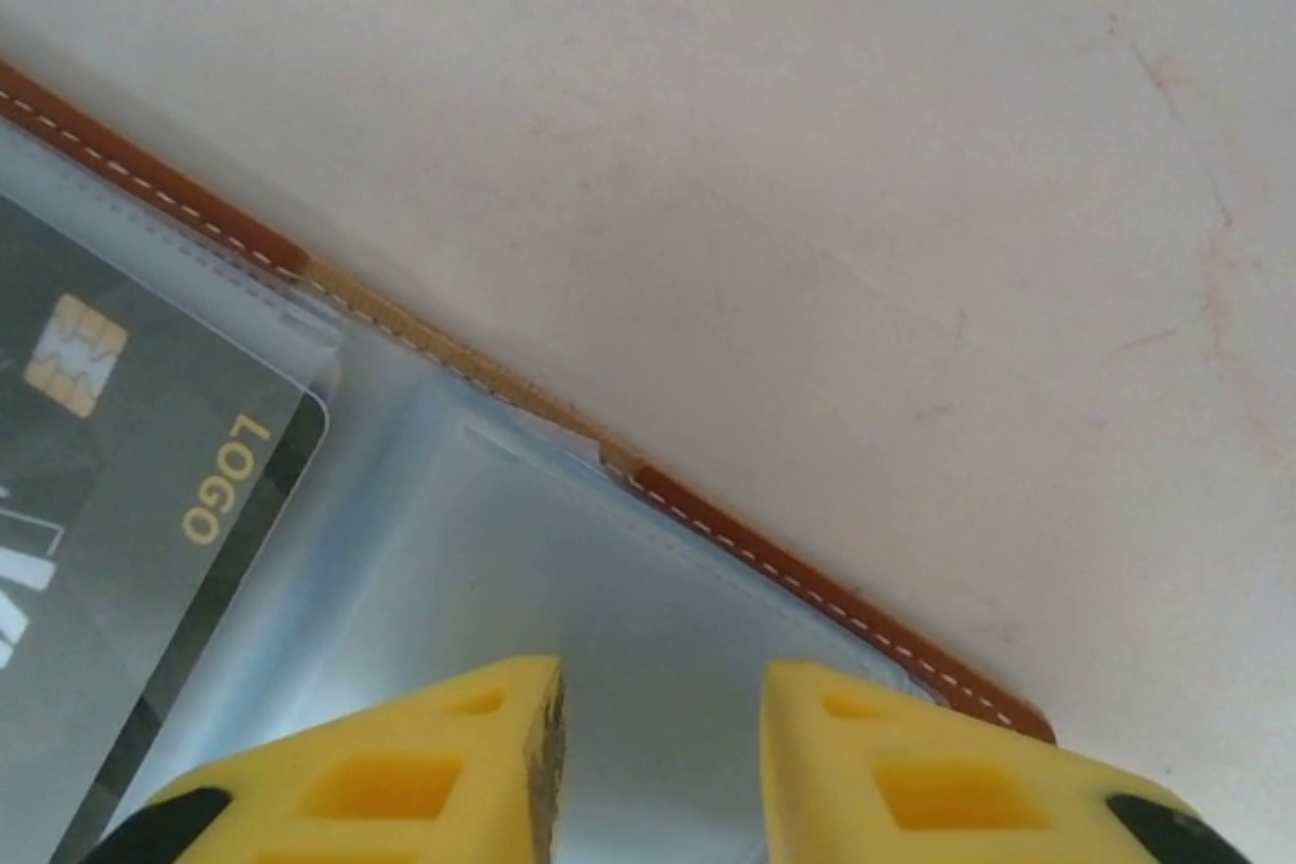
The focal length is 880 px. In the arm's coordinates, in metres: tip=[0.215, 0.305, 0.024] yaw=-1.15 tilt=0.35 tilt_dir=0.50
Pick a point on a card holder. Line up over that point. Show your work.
Card holder: pixel (466, 526)
Going straight down, the gripper lands at: (667, 658)
Gap right in the image ≈ -0.024 m
Gap up in the image ≈ 0.015 m
Image right, in the arm's axes = (cos(yaw), sin(yaw)) = (cos(-1.15), sin(-1.15)) = (0.408, -0.913)
Image up, in the arm's axes = (-sin(yaw), cos(yaw)) = (0.913, 0.408)
Move = gap right · image right + gap up · image up = -0.024 · (0.408, -0.913) + 0.015 · (0.913, 0.408) = (0.004, 0.028) m
Goal = tip + move = (0.215, 0.305) + (0.004, 0.028) = (0.219, 0.333) m
Length of the move = √(0.004² + 0.028²) = 0.028 m
Lined up before the move (within 0.02 m)? 0.028 ≥ 0.02, so no
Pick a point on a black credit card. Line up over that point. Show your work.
Black credit card: pixel (125, 453)
Going straight down, the gripper lands at: (667, 658)
Gap right in the image ≈ -0.065 m
Gap up in the image ≈ 0.024 m
Image right, in the arm's axes = (cos(yaw), sin(yaw)) = (cos(-1.15), sin(-1.15)) = (0.408, -0.913)
Image up, in the arm's axes = (-sin(yaw), cos(yaw)) = (0.913, 0.408)
Move = gap right · image right + gap up · image up = -0.065 · (0.408, -0.913) + 0.024 · (0.913, 0.408) = (-0.005, 0.069) m
Goal = tip + move = (0.215, 0.305) + (-0.005, 0.069) = (0.210, 0.374) m
Length of the move = √((-0.005)² + 0.069²) = 0.069 m
Lined up before the move (within 0.02 m)? 0.069 ≥ 0.02, so no
